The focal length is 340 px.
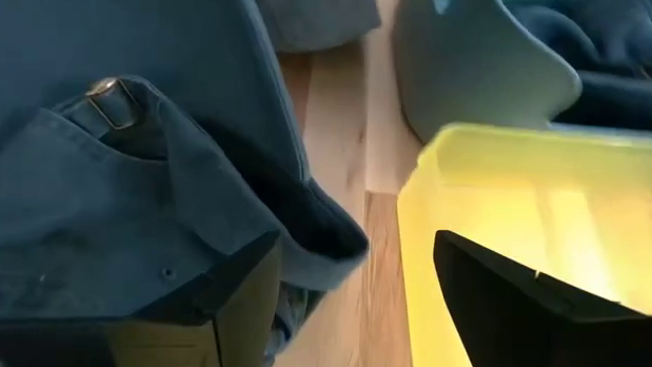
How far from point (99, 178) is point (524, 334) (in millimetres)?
166

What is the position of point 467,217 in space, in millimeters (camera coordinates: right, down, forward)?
(98, 24, 235)

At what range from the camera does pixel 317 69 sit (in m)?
0.26

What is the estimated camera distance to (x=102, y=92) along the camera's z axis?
0.14 metres

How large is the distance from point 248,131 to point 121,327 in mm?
115

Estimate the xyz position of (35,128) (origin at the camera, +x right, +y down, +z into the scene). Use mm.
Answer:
(-116, -22, 136)

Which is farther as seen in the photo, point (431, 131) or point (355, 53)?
point (355, 53)

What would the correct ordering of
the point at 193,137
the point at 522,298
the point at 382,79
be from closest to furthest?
the point at 522,298 → the point at 193,137 → the point at 382,79

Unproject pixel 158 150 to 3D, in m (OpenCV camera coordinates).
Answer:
(-0.079, -0.016, 0.161)

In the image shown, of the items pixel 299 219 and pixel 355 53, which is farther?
pixel 355 53

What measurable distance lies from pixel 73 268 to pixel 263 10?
6.40 inches

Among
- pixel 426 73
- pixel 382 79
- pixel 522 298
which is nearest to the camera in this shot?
pixel 522 298

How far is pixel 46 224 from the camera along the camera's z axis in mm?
141

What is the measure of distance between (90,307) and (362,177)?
162 mm

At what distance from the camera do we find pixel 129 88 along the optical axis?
0.14 meters

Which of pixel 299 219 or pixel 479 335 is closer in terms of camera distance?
pixel 479 335

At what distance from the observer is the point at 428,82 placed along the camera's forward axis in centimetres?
20.9

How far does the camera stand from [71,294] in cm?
14.6

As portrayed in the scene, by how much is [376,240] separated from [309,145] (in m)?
0.08

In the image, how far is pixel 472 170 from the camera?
23.1 centimetres

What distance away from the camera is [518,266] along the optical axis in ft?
0.25

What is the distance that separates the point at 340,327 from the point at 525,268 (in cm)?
13.7

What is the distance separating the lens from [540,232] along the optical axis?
0.24 m
